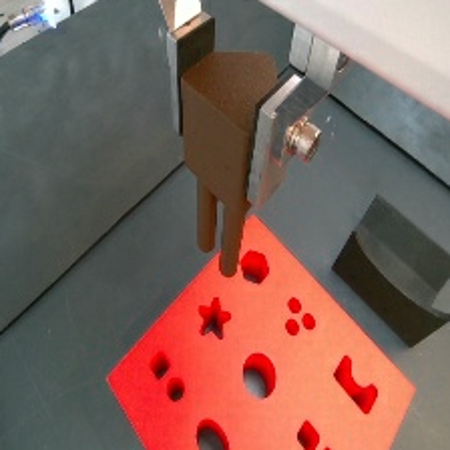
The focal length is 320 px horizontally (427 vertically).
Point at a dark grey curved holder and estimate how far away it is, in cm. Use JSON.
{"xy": [412, 268], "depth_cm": 43.5}
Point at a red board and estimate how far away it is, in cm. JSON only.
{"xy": [332, 398], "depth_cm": 32.0}
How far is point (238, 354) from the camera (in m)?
0.336
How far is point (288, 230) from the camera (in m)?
0.465
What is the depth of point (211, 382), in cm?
32.3
